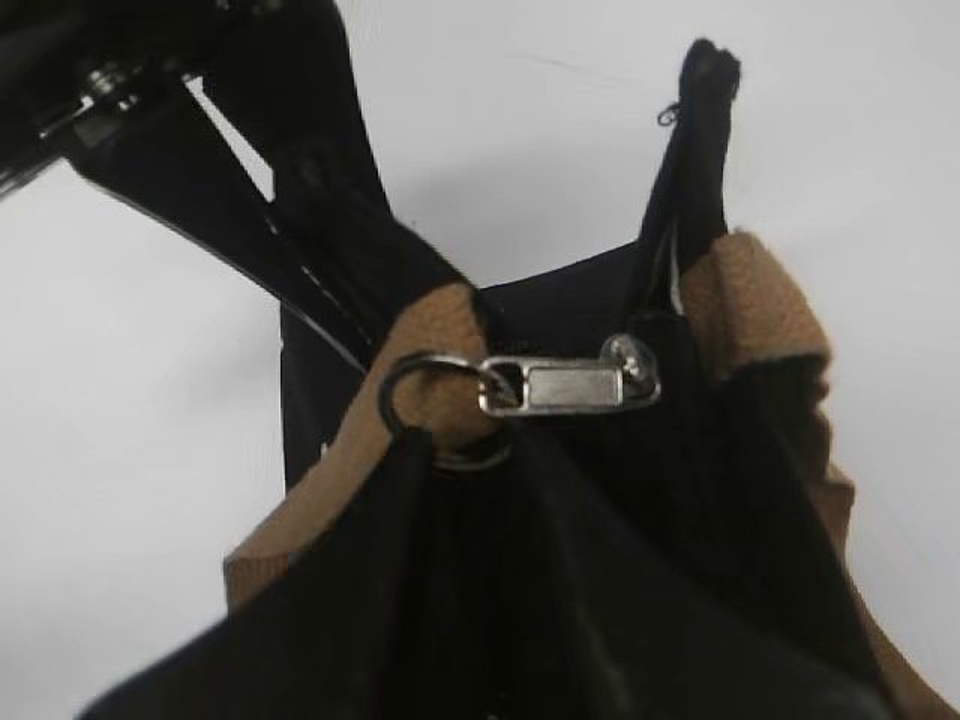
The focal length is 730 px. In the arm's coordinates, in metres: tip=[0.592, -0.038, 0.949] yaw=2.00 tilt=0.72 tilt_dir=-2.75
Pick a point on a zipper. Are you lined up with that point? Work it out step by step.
Zipper: at (564, 387)
Going straight down, the gripper lands at: (476, 487)
Error right in the image ≈ 0.013 m
Error up in the image ≈ 0.014 m
Image right, in the arm's axes = (cos(yaw), sin(yaw)) = (cos(2.00), sin(2.00)) = (-0.416, 0.909)
Image up, in the arm's axes = (-sin(yaw), cos(yaw)) = (-0.909, -0.416)
Move = error right * image right + error up * image up = 0.013 * (-0.416, 0.909) + 0.014 * (-0.909, -0.416) = (-0.018, 0.006) m
New position = tip + move = (0.592, -0.038) + (-0.018, 0.006) = (0.574, -0.032) m
Length of the move = sqrt((-0.018)^2 + 0.006^2) = 0.019 m
Lined up (within 0.02 m)? 0.019 < 0.02, so yes
